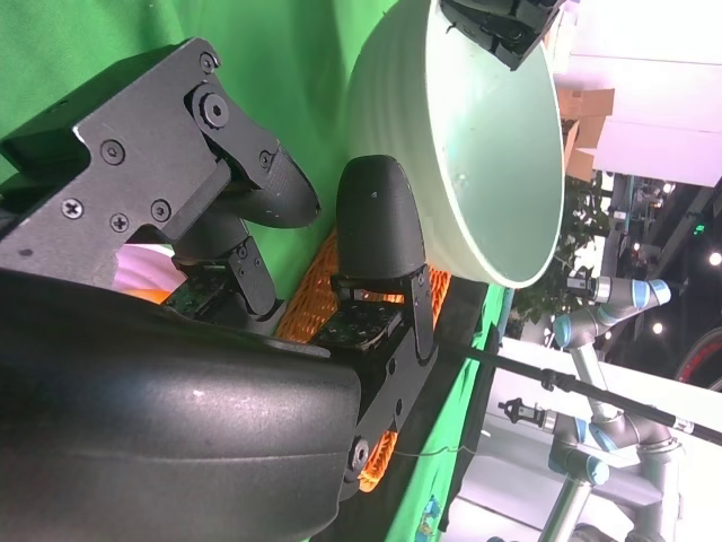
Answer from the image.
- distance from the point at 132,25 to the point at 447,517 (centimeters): 133.2
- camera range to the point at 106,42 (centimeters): 17.0
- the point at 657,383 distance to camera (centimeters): 176.1
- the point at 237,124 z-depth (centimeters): 11.8
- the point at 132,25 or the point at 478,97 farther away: point at 478,97
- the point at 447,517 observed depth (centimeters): 120.6
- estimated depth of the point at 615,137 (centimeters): 250.4
